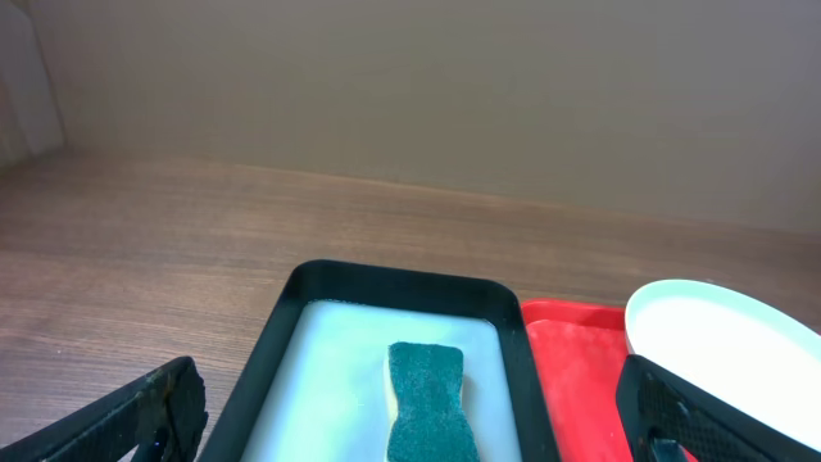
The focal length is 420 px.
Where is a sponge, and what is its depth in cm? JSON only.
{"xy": [431, 435], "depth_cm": 23.8}
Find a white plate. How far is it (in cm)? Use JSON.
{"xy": [706, 331], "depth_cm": 37.9}
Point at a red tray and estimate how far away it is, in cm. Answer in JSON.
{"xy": [574, 329], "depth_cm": 37.4}
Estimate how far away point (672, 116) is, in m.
0.554
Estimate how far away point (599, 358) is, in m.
0.345
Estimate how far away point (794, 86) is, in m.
0.528
